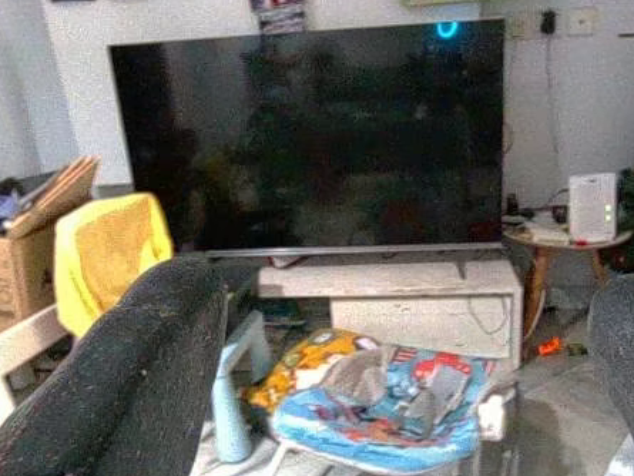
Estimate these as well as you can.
Judging by depth only, is the spot at pixel column 445, row 414 nearer to the viewer than the spot at pixel column 134, row 314? (yes/no) -> no
Judging by depth only, is the spot at pixel column 158, row 234 nearer to the viewer than the spot at pixel column 191, row 388? (yes/no) -> no
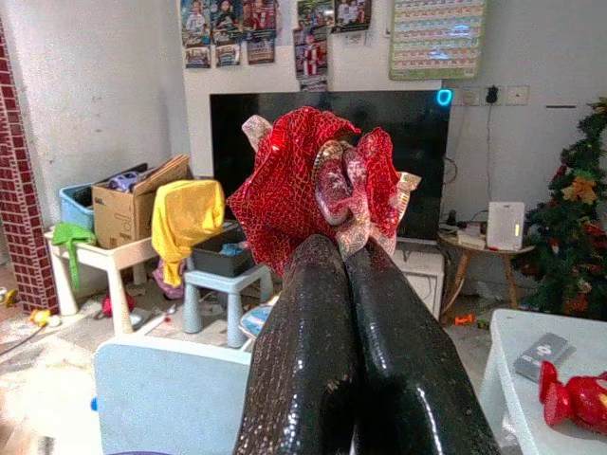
Judging by depth only, is the spot at pixel column 102, row 396 nearer to the viewer than the spot at pixel column 52, row 313? (yes/no) -> yes
Judging by depth only, is the spot at pixel column 550, row 385 nearer to the viewer than the spot at pixel column 169, row 239? (yes/no) -> yes
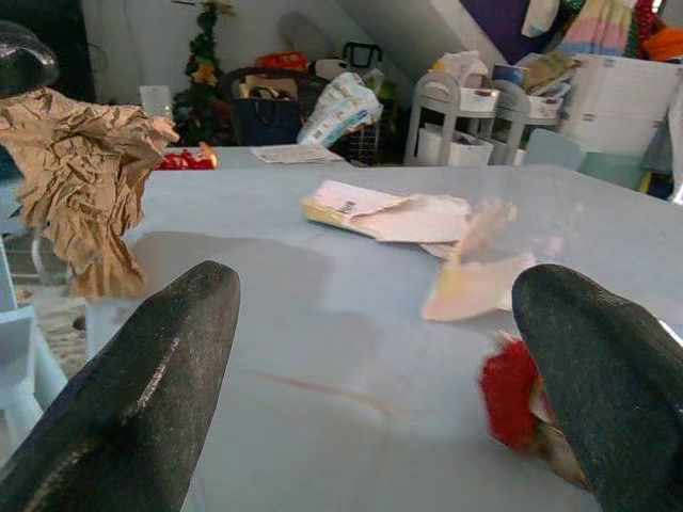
Judging by depth only, is the spot at pixel column 650, row 378 nearer to the viewer than the crumpled brown paper scrap at column 80, row 176? (yes/no) -> yes
Judging by depth only, is the spot at pixel column 605, row 329 nearer to the viewer than the spot at pixel column 54, row 178? (yes/no) -> yes
